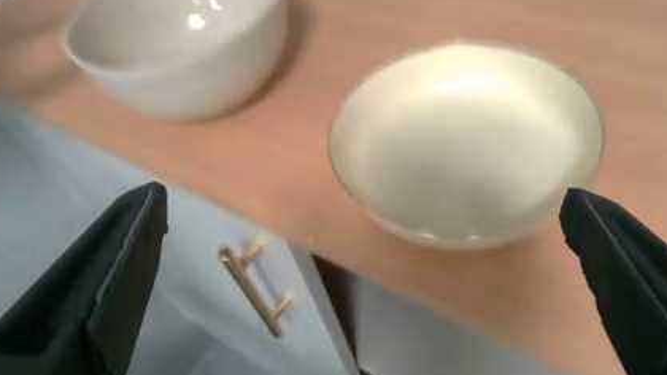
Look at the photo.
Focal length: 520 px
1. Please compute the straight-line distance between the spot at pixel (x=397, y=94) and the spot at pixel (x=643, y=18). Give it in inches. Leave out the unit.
6.1
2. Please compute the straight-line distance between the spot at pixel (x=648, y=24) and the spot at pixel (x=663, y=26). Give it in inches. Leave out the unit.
0.3
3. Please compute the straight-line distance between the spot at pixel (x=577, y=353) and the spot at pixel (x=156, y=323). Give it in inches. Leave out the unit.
34.9
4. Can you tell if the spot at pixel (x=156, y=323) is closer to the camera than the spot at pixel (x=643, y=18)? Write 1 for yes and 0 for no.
0
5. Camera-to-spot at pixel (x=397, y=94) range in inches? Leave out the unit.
12.2
